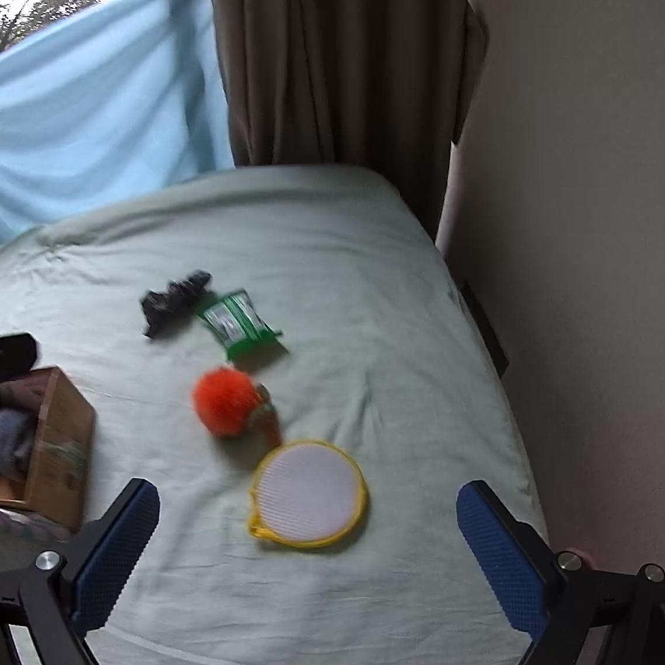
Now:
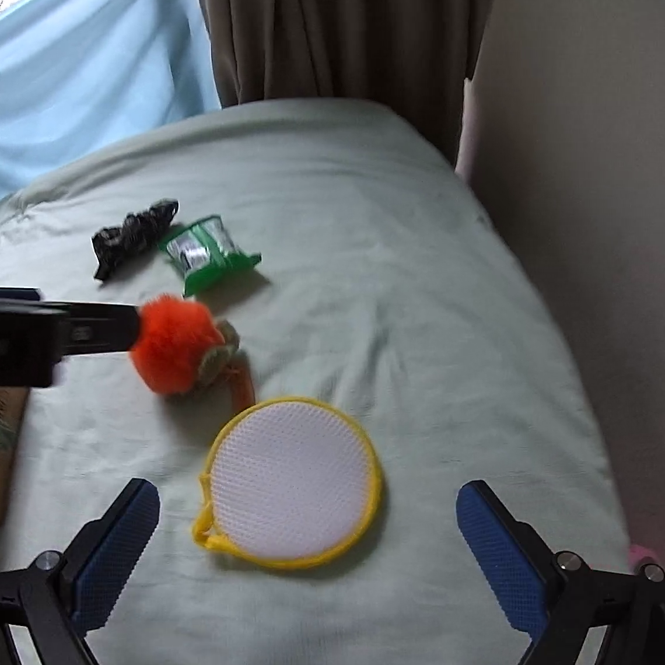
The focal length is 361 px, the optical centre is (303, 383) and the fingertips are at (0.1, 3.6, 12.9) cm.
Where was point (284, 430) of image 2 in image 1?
[305, 461]
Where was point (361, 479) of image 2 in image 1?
[353, 491]
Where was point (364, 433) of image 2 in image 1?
[355, 463]
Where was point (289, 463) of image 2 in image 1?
[309, 482]
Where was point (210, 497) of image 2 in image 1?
[257, 504]
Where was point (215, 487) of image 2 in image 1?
[260, 498]
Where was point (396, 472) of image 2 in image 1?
[376, 488]
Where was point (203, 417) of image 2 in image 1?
[247, 451]
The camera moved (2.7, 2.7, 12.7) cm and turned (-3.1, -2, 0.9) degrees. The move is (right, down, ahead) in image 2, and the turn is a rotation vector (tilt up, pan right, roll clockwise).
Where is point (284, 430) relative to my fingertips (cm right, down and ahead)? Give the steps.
Match in image 1: (305, 461)
Lens distortion: small
Without the rotation = (305, 461) rotated by (3.1, 2, -0.9) degrees = (319, 441)
Parallax in x = 319 - 284 = 35 px
Pixels from centre = 319 - 303 = 16 px
Depth = (focal length * move right - pixels from centre * move ahead) / parallax = (361 * 2.7 - 16 * 12.7) / 35 = (974.7 - 203.2) / 35 = 771.5 / 35 = 22.0 cm
Right of the camera = (x - centre x) * depth / focal length = (284 - 303) * 22.0 / 361 = -1.2 cm
Down from the camera = (y - centre y) * depth / focal length = (430 - 383) * 22.0 / 361 = 2.9 cm
From the fingertips = (right, down, depth) - fingertips = (-1.2, 2.9, 22.0) - (0.1, 3.6, 12.9) = (-1.3, -0.7, 9.1) cm
Between the fingers? no
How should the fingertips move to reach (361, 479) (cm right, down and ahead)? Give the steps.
Match in image 1: (353, 491)
Lens distortion: small
Without the rotation = (353, 491) rotated by (3.1, 2, -0.9) degrees = (367, 470)
Parallax in y = 470 - 479 = -9 px, too small to triangulate
Estimated depth: about 20.3 cm
Right of the camera: about 3.4 cm
Down from the camera: about 5.6 cm
From the fingertips = (right, down, depth) - fingertips = (3.4, 5.6, 20.3) - (0.1, 3.6, 12.9) = (3.3, 2.0, 7.4) cm
Between the fingers? no
